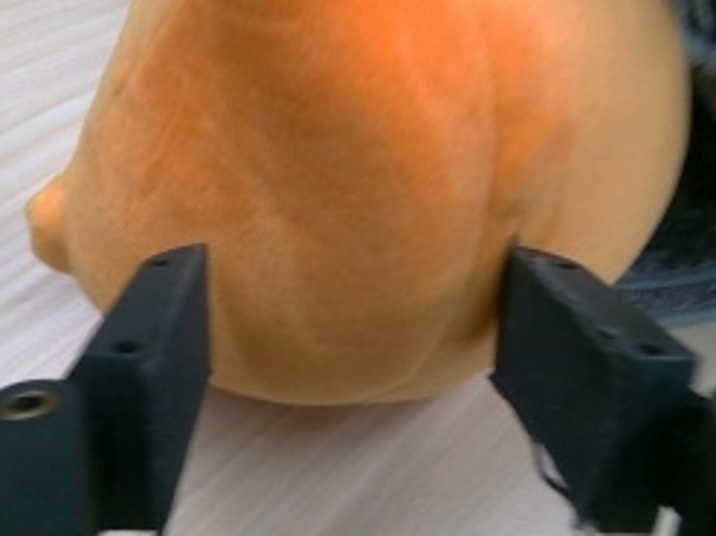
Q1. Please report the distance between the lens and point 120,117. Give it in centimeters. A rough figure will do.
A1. 10 cm

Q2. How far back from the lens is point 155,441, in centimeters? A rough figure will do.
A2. 7 cm

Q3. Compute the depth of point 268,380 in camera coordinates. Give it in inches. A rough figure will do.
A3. 4 in

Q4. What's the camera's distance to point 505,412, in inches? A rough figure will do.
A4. 7 in

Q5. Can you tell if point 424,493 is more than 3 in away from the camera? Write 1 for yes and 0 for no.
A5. 1

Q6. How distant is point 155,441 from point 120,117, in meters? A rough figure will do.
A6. 0.06 m

